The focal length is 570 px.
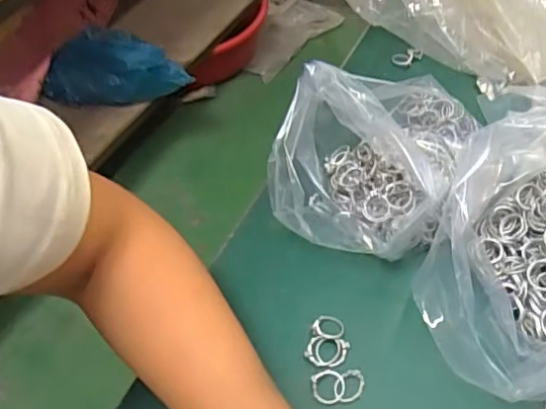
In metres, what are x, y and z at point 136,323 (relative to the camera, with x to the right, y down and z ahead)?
(-0.072, 0.064, 0.331)

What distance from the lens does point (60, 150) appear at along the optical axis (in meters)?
0.295

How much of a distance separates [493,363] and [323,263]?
0.464ft

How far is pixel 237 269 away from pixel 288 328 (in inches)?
2.49

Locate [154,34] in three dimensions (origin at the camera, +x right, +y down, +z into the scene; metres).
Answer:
(-0.265, -0.394, 1.342)

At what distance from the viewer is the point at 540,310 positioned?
0.379 meters

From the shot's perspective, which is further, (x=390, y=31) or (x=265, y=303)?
(x=390, y=31)

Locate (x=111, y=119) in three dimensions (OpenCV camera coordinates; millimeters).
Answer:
(-324, -179, 1232)

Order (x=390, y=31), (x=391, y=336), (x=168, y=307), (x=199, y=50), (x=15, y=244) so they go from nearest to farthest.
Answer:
(x=15, y=244) → (x=168, y=307) → (x=391, y=336) → (x=390, y=31) → (x=199, y=50)

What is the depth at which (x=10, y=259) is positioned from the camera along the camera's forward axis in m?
0.269

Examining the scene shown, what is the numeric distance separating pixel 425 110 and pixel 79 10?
113.6 centimetres

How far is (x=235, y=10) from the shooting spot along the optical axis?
1.394 metres

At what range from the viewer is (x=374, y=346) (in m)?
0.396

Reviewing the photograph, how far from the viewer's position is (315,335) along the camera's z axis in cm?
40.2

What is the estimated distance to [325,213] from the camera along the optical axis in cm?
44.7

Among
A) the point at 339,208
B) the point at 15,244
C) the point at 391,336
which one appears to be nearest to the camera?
the point at 15,244

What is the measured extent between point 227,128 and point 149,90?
32.1 cm

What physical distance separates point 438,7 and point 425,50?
0.051m

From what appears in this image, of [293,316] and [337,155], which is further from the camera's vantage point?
[337,155]

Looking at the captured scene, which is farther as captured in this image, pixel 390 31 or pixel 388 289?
pixel 390 31

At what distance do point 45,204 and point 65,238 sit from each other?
0.024 m

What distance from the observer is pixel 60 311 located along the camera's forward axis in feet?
4.049

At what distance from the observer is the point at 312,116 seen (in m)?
0.467
